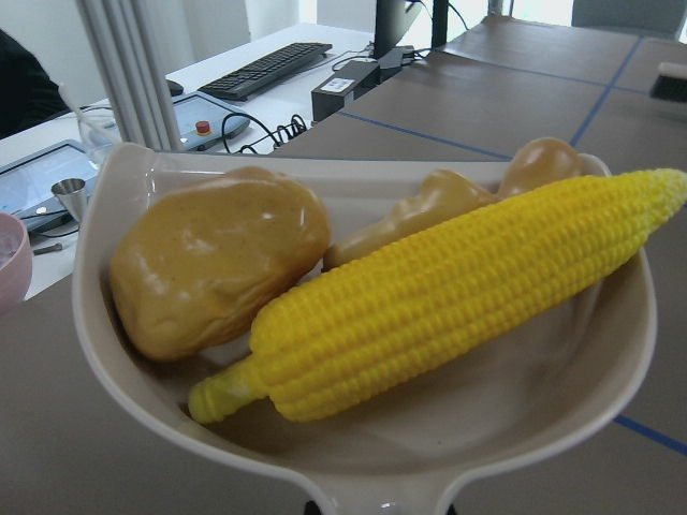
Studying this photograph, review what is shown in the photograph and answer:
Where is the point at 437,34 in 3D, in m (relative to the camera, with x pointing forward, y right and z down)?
(1.241, 0.232, -0.561)

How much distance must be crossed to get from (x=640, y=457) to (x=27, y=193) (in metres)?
0.984

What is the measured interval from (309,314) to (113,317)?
0.081 m

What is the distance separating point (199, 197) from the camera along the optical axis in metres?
0.194

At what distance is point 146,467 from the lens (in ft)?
1.291

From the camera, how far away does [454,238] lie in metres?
0.174

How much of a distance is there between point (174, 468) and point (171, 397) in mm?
241

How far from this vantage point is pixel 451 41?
4.173 ft

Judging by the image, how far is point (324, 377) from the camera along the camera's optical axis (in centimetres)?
16.0

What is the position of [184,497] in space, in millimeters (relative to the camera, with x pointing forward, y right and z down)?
(375, -120, 178)

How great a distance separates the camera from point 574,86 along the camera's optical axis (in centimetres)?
100.9

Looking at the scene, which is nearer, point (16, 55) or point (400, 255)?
point (400, 255)

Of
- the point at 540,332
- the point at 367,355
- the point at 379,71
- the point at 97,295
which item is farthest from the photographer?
the point at 379,71

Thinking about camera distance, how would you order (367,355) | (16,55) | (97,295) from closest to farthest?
(367,355)
(97,295)
(16,55)

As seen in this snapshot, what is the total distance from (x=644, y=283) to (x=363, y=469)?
12.6 cm

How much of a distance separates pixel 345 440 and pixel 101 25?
487 millimetres

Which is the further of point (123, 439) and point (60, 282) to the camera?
point (60, 282)

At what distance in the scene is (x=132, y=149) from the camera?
240mm

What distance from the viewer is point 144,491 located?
37.8 cm

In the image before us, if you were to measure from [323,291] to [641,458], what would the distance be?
1.164ft

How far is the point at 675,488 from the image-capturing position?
0.370 meters

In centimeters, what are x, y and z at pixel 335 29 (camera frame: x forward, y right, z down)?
(171.4, -3.0, -79.4)

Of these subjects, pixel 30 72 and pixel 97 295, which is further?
pixel 30 72
